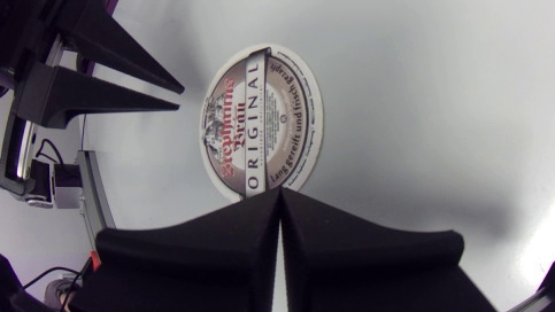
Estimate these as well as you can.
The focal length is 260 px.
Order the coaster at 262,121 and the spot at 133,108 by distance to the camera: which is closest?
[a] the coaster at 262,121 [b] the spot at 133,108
[b]

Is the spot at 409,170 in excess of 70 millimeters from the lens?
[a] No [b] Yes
[b]

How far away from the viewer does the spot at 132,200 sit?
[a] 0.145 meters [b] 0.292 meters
[b]

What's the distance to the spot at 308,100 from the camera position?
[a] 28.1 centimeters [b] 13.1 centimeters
[b]

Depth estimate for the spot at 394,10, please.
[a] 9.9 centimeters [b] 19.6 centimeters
[a]

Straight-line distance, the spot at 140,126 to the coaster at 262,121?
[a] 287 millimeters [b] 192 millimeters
[b]

